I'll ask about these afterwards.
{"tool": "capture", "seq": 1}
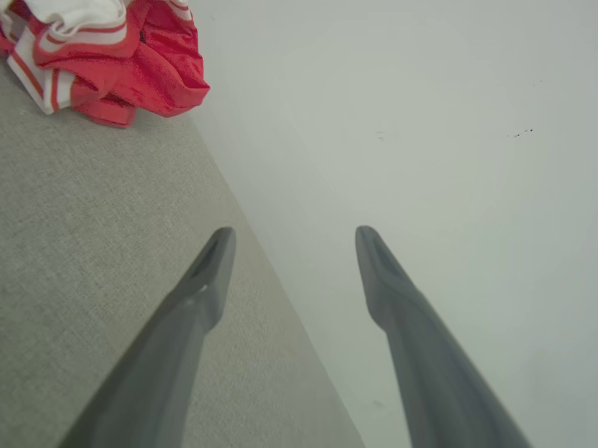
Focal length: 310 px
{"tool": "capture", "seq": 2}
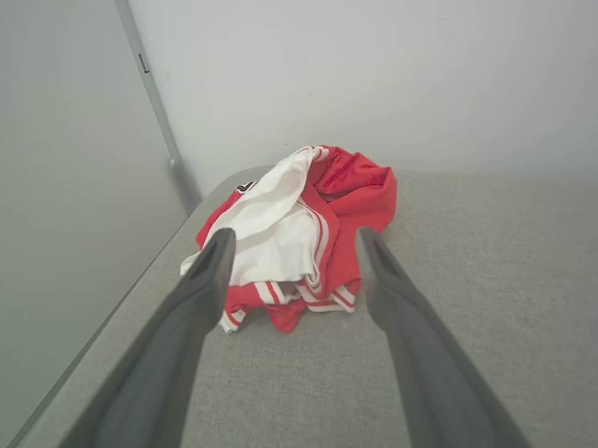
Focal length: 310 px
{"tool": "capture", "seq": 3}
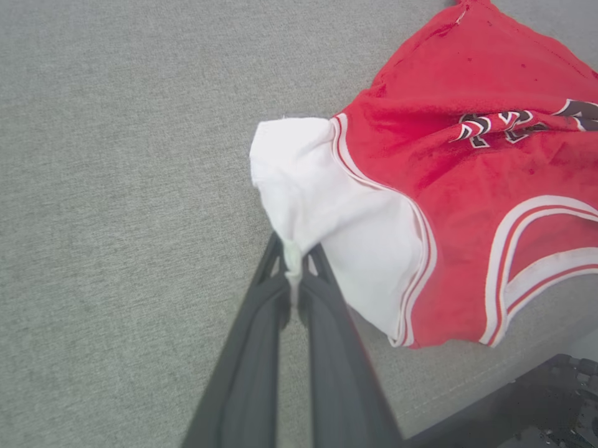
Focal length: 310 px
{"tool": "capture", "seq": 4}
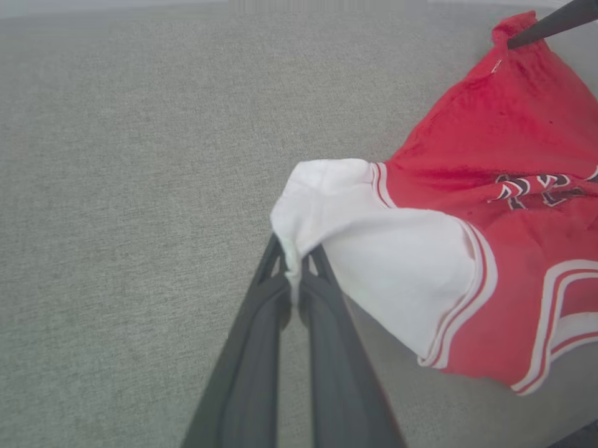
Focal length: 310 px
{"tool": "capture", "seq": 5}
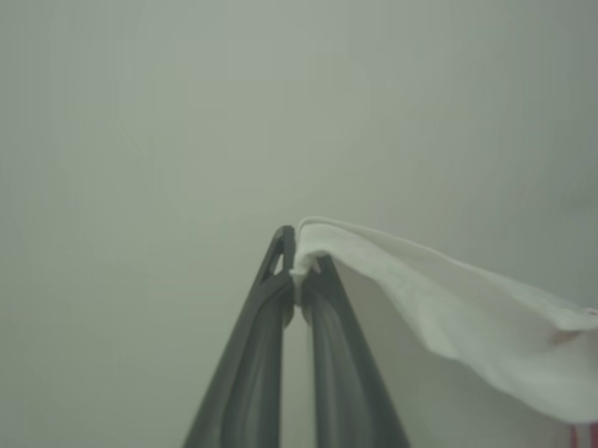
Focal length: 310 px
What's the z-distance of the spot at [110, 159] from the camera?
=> 46.5cm from the camera.
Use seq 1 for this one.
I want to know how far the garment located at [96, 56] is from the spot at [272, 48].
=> roughly 42.4cm
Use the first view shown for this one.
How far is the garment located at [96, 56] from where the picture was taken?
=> Roughly 20.2cm.
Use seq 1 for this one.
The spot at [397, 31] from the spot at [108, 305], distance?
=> It's about 60.3cm.
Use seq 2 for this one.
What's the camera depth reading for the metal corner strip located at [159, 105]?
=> That's 67.0cm.
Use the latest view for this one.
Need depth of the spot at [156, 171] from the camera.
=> Its depth is about 47.0cm.
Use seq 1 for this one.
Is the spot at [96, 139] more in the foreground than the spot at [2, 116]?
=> No.
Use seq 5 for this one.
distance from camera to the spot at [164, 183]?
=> Looks like 47.1cm.
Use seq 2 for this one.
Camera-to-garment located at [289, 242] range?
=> Somewhere near 23.2cm.
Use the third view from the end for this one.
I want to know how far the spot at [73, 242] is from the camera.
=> It's roughly 17.8cm from the lens.
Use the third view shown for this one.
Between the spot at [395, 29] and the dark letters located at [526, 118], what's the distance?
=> Around 15.1cm.
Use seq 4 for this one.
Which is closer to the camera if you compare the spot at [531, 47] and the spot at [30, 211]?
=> That would be the spot at [30, 211].
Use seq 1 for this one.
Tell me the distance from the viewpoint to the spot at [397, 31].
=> Roughly 53.2cm from the viewpoint.
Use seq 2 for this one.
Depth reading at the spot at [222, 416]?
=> I'd say 20.3cm.
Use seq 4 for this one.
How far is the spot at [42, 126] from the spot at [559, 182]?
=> Around 40.7cm.
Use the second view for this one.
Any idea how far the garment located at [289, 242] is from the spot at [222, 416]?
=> approx 12.4cm
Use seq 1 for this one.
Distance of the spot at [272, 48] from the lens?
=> Maybe 55.7cm.
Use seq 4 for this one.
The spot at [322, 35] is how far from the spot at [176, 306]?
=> 31.2cm or so.
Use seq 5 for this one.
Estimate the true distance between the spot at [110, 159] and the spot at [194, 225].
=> Estimated: 16.1cm.
